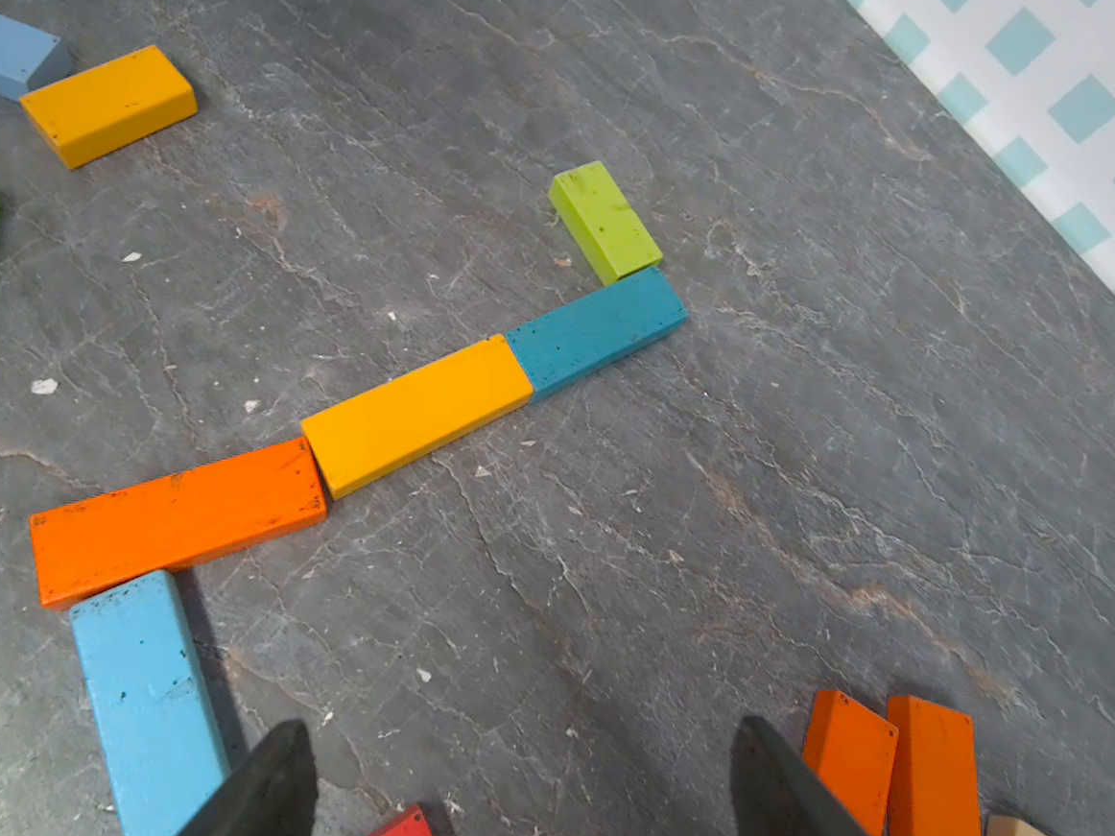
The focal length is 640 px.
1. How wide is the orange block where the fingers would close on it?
1.2 inches.
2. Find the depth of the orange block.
8.7 inches.
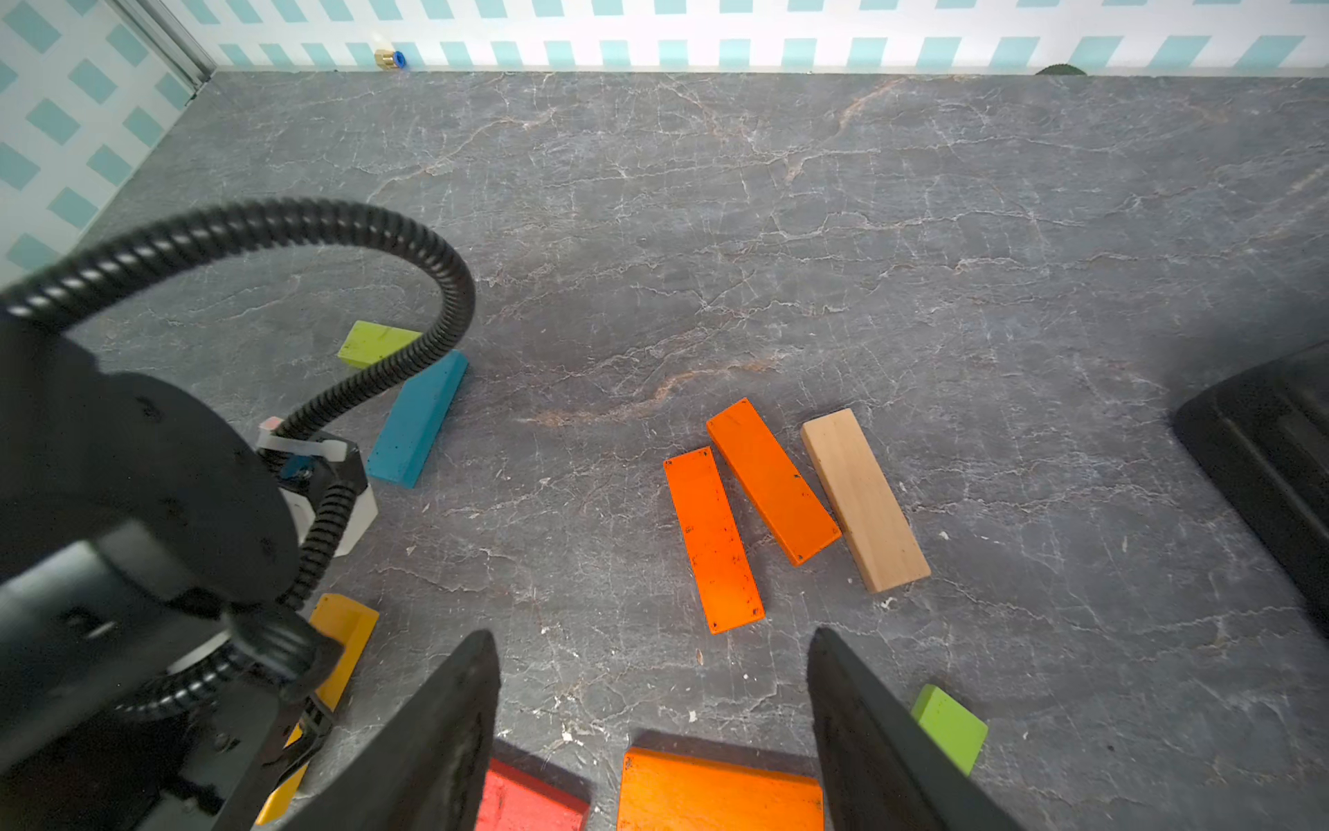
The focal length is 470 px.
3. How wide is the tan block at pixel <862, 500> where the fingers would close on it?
1.3 inches.
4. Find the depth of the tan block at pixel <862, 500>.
9.9 inches.
